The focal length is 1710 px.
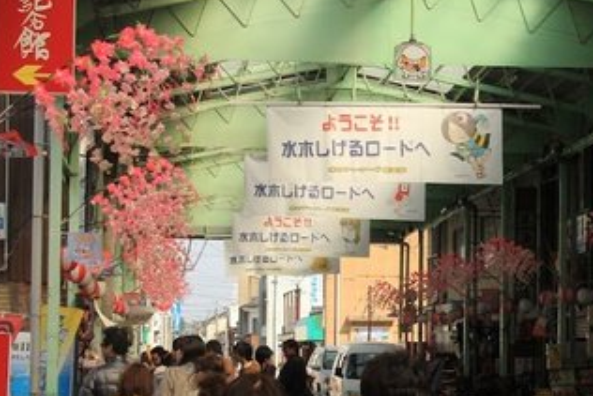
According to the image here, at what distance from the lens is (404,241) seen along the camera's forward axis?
55.7 m

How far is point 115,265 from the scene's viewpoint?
31.5 meters

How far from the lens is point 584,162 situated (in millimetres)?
36333

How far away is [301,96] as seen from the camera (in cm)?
3594

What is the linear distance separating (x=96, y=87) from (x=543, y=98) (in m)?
15.9

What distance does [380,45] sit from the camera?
25.4m

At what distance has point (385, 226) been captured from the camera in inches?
2191

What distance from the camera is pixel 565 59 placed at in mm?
25832

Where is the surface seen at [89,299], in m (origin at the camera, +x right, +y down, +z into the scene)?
(-3.37, 1.65, 28.10)

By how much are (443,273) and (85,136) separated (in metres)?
24.9

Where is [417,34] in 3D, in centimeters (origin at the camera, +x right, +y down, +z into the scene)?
(179, -241, 2521)

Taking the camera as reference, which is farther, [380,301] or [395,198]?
[380,301]

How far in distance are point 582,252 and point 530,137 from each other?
3550 mm

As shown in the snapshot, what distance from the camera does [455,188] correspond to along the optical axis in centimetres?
4589

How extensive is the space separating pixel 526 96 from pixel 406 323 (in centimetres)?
2202

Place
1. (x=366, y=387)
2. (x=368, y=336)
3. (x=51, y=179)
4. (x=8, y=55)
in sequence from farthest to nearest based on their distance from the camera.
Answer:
(x=368, y=336), (x=51, y=179), (x=8, y=55), (x=366, y=387)

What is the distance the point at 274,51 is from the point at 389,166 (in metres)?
3.28

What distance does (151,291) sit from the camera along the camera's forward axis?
37.3 m

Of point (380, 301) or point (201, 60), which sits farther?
point (380, 301)

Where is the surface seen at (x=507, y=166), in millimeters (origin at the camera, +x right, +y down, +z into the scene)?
(5170, -786, 41673)

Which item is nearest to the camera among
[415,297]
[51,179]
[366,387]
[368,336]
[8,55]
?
[366,387]

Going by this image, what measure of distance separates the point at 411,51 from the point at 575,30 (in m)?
3.62

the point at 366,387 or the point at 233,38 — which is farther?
the point at 233,38
